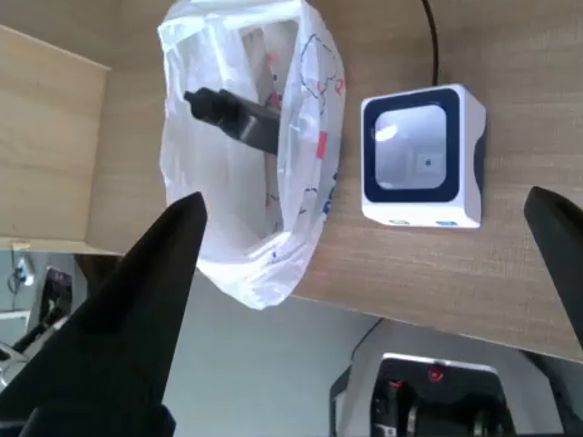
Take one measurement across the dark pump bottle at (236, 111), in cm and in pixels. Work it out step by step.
Actual span ≈ 3.8 cm
Endpoints: (226, 134), (242, 98)
Span in pixels = √((242 - 226)² + (134 - 98)²) = 39 px
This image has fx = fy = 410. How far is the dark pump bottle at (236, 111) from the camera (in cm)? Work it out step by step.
Distance from the camera = focal length · actual span / span in pixels = 410 · 3.8 / 39 = 39.9 cm
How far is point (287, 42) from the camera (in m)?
0.451
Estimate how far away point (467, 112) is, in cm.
31.8
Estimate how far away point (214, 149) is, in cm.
50.2
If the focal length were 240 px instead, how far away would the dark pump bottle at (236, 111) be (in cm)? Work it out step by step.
Distance from the camera = focal length · actual span / span in pixels = 240 · 3.8 / 39 = 23.4 cm
